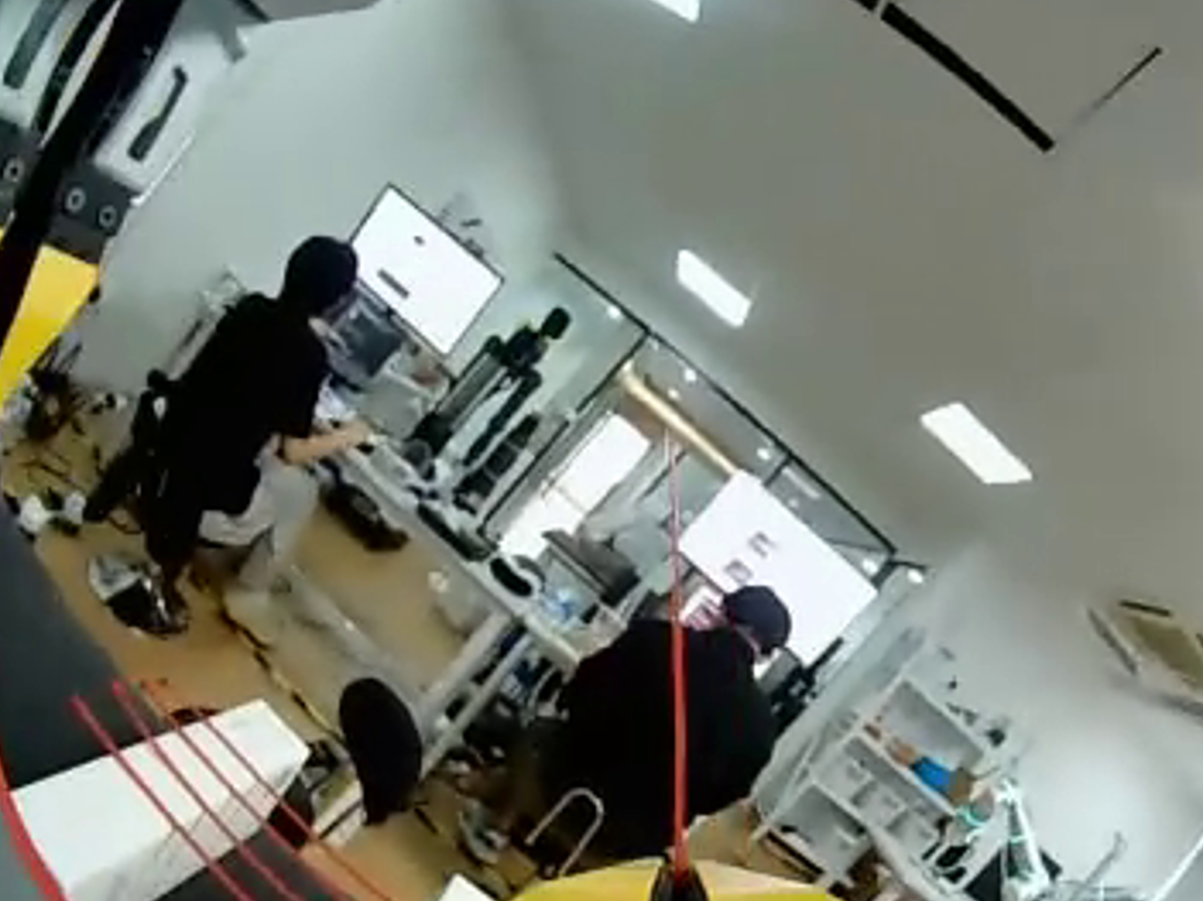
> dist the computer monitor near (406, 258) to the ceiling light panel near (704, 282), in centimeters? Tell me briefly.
~271.4 cm
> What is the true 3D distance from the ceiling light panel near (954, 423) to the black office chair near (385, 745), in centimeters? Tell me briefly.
Straight line: 338.1 cm.
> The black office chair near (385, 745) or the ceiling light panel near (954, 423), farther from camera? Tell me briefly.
Probably the ceiling light panel.
